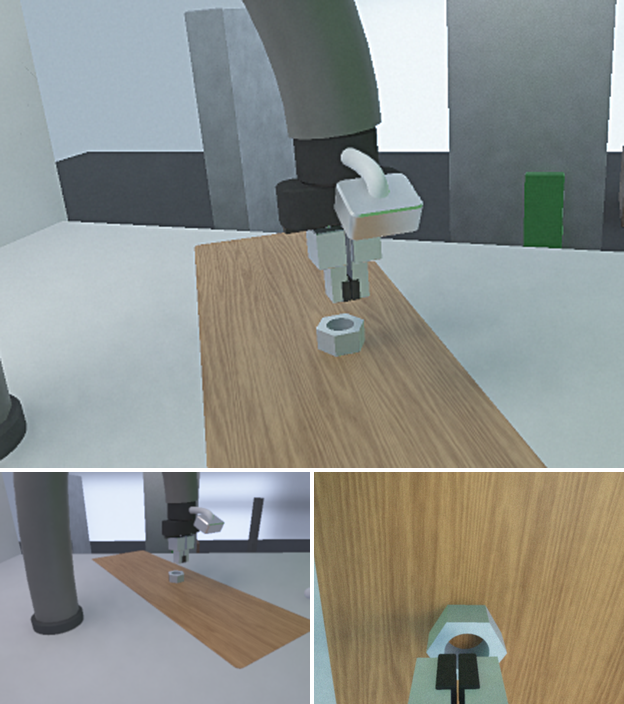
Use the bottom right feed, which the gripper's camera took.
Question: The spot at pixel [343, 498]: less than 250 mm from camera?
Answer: yes

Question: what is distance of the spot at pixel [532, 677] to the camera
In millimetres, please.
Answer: approx. 183 mm

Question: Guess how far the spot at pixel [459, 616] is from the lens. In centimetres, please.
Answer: approx. 14.6 cm

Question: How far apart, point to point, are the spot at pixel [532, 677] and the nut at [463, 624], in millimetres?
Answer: approx. 75 mm

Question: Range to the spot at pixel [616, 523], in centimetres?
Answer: approx. 14.4 cm

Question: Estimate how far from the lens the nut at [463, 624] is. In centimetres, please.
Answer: approx. 14.0 cm

